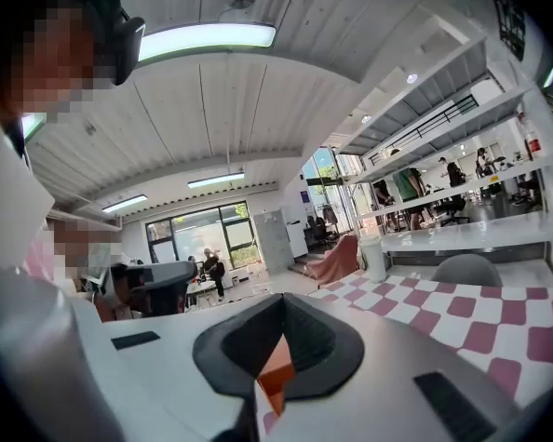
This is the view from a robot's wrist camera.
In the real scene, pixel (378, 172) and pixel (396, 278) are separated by 1.3m, point to point.
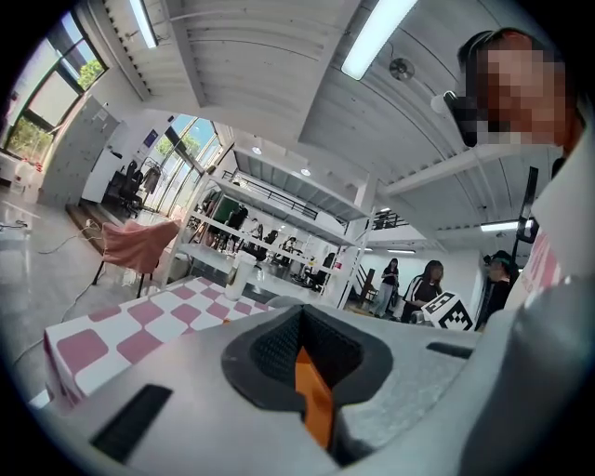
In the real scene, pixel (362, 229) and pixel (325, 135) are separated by 1.6m, point to point.
